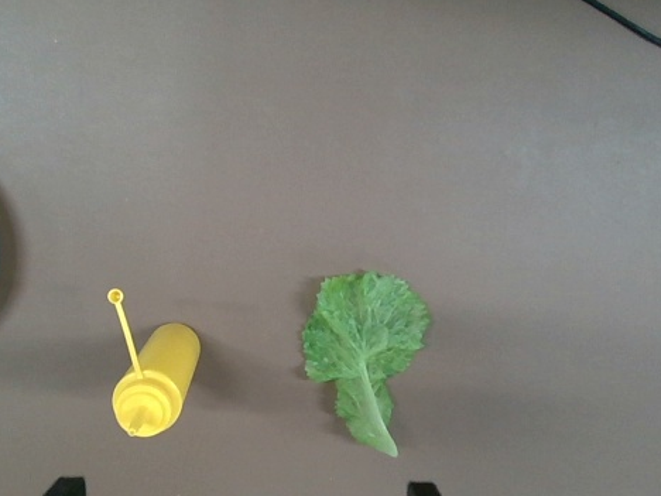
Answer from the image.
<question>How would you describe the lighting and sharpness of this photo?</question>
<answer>The lighting is soft and a bit dim, and the image is slightly grainy but clear enough to make things out.</answer>
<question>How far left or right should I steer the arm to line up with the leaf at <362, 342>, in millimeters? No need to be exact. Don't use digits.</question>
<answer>right eighty-two millimetres</answer>
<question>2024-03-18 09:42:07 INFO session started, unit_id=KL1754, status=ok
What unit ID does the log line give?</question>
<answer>KL1754</answer>
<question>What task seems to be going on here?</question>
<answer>A gripper seems to be positioned over a table to pick up or move a squeeze bottle or a piece of lettuce.</answer>
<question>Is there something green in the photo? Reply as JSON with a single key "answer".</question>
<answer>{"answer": "yes"}</answer>
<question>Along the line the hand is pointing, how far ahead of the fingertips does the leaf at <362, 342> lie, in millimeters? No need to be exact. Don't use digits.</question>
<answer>three hundred thirty-four millimetres</answer>
